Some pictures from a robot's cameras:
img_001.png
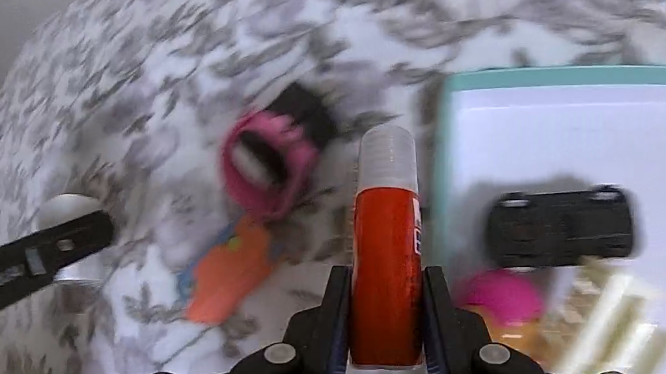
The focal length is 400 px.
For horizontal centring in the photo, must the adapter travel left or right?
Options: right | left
right

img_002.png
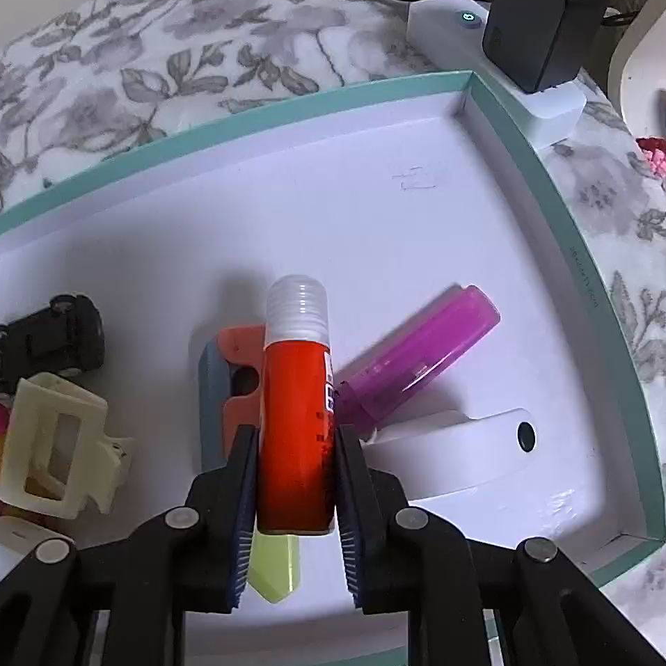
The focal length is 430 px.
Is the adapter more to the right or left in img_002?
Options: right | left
right

